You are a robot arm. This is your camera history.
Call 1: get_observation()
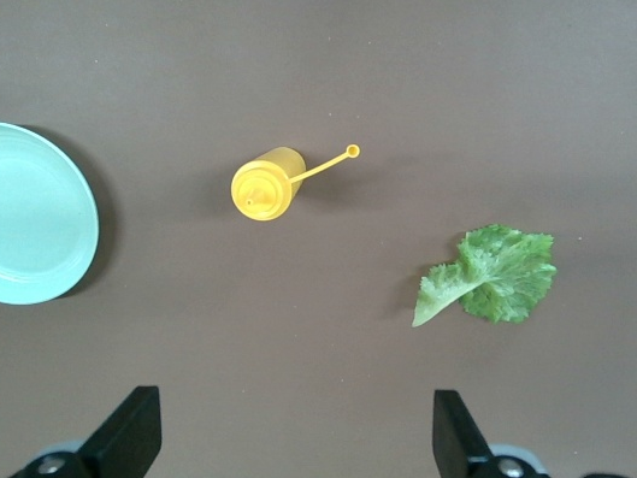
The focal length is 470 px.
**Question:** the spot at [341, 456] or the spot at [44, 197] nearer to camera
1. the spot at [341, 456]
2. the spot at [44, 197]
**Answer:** 2. the spot at [44, 197]

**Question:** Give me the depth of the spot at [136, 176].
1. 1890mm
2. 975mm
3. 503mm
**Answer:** 3. 503mm

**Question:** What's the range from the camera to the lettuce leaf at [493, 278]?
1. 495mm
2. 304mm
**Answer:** 1. 495mm

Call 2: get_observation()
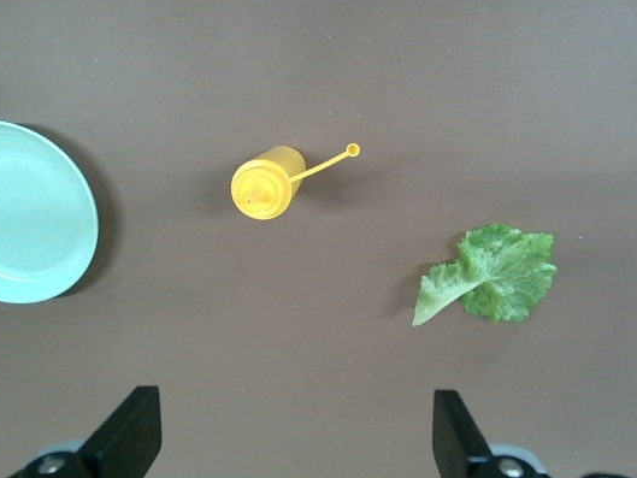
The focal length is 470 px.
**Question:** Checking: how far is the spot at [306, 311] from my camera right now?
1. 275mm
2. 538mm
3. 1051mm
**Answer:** 2. 538mm

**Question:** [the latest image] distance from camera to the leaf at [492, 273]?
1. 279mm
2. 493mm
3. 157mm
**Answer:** 2. 493mm

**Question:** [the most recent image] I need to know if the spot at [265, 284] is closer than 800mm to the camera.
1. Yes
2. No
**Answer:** 1. Yes

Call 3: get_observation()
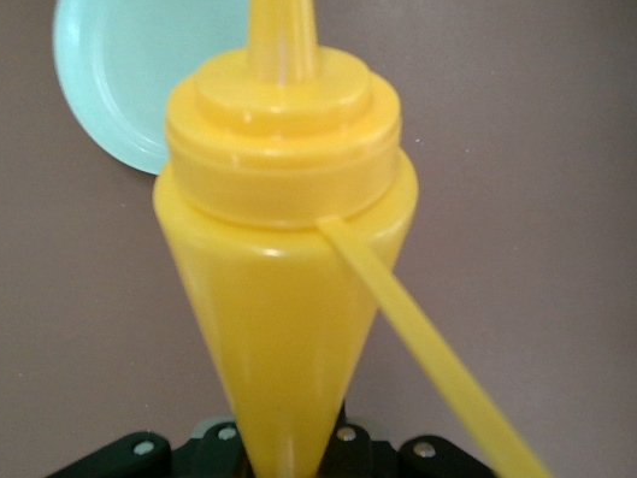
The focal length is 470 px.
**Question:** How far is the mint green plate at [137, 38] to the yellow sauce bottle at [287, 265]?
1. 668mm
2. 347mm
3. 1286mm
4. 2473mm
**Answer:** 2. 347mm

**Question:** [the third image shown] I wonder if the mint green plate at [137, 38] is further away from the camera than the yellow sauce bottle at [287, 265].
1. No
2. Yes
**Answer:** 2. Yes

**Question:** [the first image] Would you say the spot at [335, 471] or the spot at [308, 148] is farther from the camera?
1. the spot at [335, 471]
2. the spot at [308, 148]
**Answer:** 1. the spot at [335, 471]

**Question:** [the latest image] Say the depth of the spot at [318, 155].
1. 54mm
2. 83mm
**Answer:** 2. 83mm

